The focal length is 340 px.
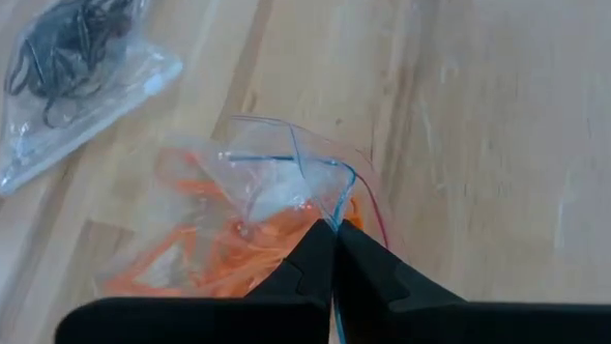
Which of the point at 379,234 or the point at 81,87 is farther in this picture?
the point at 81,87

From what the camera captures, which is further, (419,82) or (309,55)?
(309,55)

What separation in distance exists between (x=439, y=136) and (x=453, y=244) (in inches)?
2.25

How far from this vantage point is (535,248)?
0.503 feet

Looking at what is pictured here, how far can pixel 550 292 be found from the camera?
0.146 m

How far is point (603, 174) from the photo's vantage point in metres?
0.157

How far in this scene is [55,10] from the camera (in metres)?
0.253

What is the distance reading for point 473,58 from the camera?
19.2cm

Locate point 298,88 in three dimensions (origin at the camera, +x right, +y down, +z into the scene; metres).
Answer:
(-0.004, -0.052, 0.211)

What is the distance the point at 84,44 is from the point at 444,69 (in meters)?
0.246

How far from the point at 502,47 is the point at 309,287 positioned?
19.2 centimetres

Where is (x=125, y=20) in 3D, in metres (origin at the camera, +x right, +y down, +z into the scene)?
(-0.135, -0.114, 0.250)

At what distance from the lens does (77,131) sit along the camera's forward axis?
0.232 meters

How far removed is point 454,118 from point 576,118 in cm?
5.7

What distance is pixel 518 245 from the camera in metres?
0.155

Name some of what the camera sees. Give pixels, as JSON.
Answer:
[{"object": "coloured zip strip", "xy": [345, 196]}]

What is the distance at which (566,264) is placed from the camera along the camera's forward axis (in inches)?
5.84

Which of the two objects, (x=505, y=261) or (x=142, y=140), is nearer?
(x=505, y=261)
